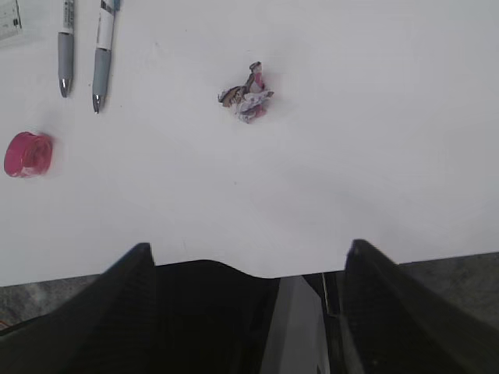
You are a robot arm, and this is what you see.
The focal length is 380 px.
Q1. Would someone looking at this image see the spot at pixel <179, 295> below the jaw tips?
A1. yes

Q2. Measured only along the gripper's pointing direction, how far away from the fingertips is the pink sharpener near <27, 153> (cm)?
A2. 21.7

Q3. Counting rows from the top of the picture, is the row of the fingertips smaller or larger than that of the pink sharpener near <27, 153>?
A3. larger

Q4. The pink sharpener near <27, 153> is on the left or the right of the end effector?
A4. left

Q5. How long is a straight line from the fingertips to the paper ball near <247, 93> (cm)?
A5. 17.4

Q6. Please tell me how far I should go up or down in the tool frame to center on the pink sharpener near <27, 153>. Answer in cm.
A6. down by 5.0

